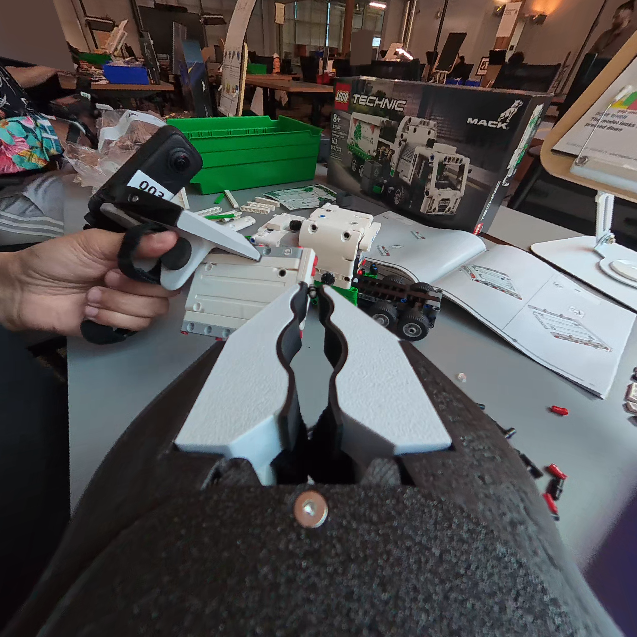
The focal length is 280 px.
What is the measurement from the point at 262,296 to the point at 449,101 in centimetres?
42.2

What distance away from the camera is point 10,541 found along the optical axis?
0.510 ft

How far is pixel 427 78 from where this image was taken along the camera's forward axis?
433.4 cm

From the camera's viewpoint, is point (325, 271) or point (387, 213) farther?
point (387, 213)

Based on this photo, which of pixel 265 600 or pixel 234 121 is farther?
pixel 234 121

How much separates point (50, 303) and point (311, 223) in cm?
22.1

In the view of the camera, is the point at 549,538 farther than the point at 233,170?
No

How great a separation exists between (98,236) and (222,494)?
0.766ft

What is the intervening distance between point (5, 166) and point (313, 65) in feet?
19.102

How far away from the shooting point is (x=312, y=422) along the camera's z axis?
21.8 cm

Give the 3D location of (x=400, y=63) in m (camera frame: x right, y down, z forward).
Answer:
(0.397, -1.244, 1.355)

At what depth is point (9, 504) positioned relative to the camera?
16.2cm

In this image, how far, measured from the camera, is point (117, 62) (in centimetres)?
210.3

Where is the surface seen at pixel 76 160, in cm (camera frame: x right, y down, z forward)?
(-45.5, -29.8, 51.6)

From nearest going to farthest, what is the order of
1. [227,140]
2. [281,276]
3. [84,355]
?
[281,276], [84,355], [227,140]

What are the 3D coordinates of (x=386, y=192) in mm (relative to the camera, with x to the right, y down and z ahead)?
(130, -243, 537)

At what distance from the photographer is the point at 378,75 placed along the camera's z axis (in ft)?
4.797

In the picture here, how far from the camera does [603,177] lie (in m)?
0.324

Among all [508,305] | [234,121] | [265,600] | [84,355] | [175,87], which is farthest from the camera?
[175,87]

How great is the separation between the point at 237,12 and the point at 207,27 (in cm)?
533.1

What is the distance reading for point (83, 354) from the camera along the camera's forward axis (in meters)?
0.255

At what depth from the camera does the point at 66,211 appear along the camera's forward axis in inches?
18.44

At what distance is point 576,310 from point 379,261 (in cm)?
23.5
